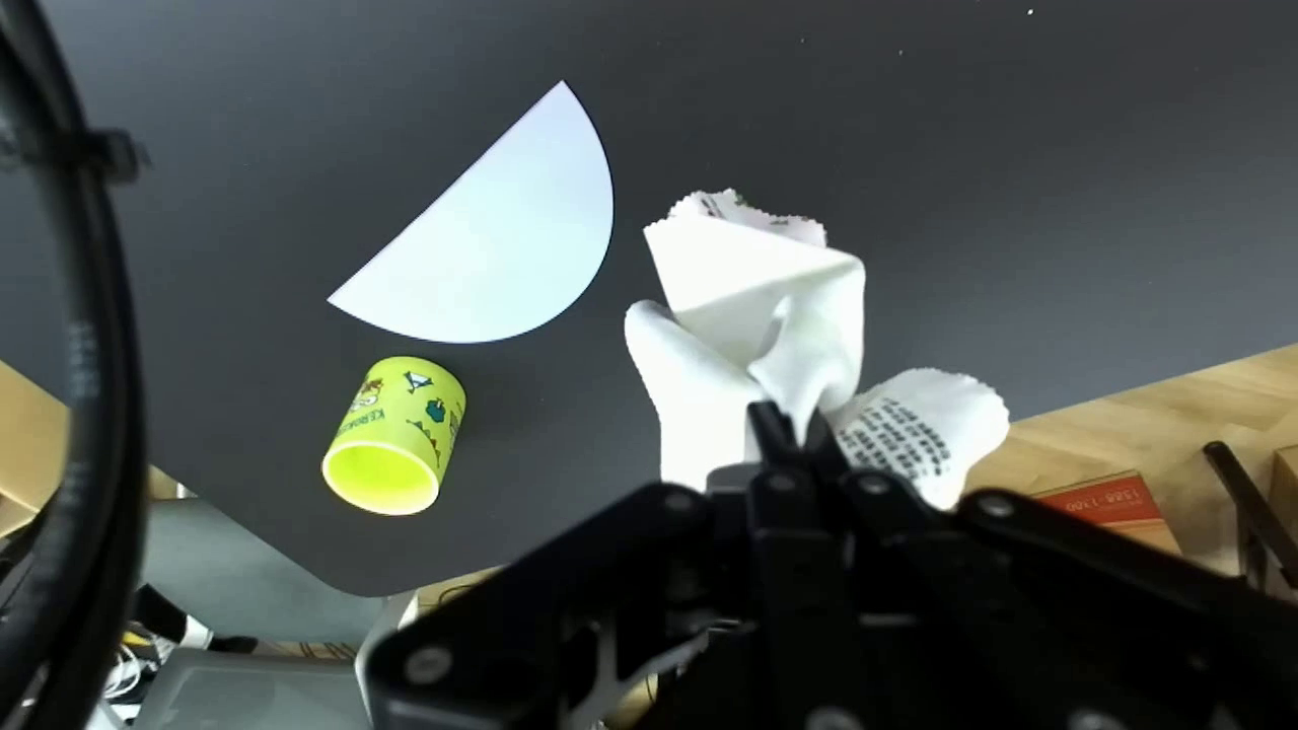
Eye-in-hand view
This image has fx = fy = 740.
To fit around the cup, the fingers should spread 84 millimetres.
The overall length of the cup works out to 126 millimetres.
